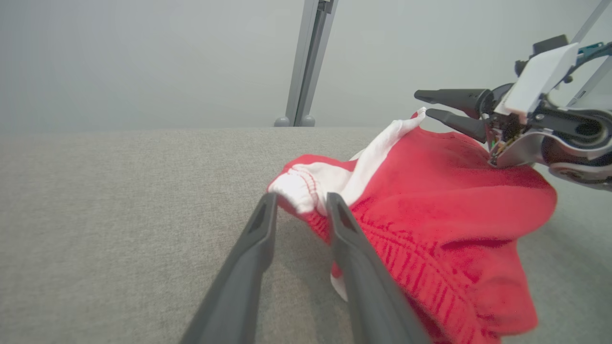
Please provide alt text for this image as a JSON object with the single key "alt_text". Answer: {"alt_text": "Two robotic grippers at a red and white piece of fabric on a grey surface, with a pale wall behind."}
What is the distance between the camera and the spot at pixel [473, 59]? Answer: 67.9 cm
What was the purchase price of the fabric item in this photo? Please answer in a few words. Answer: The photo cannot show that.
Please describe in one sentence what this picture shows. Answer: A piece of red fabric with white trim lies on a grey surface, with dark gripper fingers in the foreground and another robotic gripper at the white trim on the right.
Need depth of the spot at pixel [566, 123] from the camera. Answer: 16.9 cm
